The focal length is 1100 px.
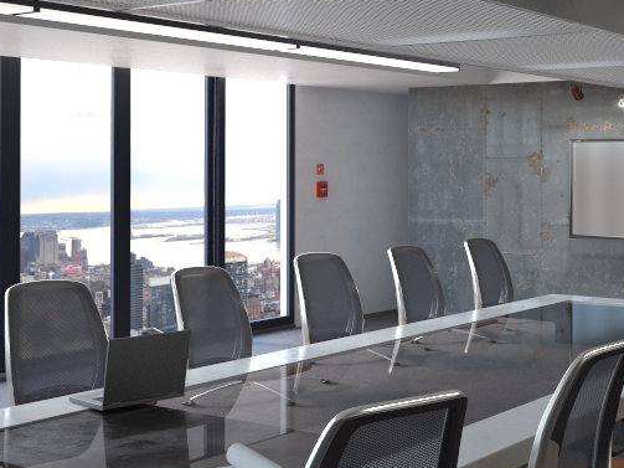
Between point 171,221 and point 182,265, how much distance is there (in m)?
0.44

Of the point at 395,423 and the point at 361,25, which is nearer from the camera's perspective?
the point at 395,423

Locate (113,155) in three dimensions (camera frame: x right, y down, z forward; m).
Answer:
(-1.73, -0.69, 9.86)

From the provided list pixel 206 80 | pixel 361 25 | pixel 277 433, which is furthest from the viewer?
pixel 206 80

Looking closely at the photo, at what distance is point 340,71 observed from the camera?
9.77 m

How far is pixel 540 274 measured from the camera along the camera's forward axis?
35.5ft

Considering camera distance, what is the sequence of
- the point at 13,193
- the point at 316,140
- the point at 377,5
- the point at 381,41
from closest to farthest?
the point at 377,5
the point at 381,41
the point at 13,193
the point at 316,140

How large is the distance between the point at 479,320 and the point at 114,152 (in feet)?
14.3

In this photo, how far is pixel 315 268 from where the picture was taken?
21.7 ft

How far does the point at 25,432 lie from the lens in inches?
159

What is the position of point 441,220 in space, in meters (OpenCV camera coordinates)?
(1.36, -0.14, 11.53)

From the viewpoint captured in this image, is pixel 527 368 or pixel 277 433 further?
pixel 527 368

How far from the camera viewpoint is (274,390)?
4707 mm

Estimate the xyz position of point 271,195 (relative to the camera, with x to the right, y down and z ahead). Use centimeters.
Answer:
(-41, -40, 1142)

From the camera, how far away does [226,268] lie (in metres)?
10.9

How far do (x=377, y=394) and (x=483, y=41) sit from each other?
1.91 m

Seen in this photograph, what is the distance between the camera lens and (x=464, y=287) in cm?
1138

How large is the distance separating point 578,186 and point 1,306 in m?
5.26

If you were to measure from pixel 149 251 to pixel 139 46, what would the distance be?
2.79 metres

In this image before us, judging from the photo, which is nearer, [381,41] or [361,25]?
[361,25]

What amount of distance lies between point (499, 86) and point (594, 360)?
8116 millimetres

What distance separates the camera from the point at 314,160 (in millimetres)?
11888

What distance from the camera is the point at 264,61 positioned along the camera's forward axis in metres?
8.91
